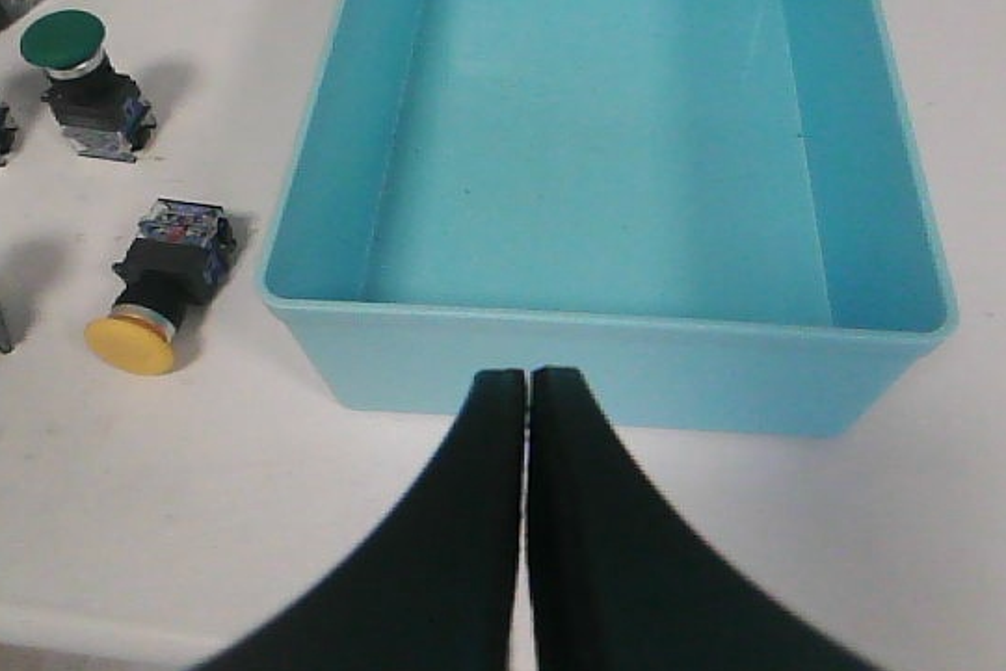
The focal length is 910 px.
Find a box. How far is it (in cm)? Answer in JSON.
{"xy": [607, 144], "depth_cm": 48.2}
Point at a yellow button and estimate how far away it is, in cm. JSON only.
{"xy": [127, 342], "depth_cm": 39.2}
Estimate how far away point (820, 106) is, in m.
0.45
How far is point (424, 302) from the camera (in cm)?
42.4
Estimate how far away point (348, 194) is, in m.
0.41
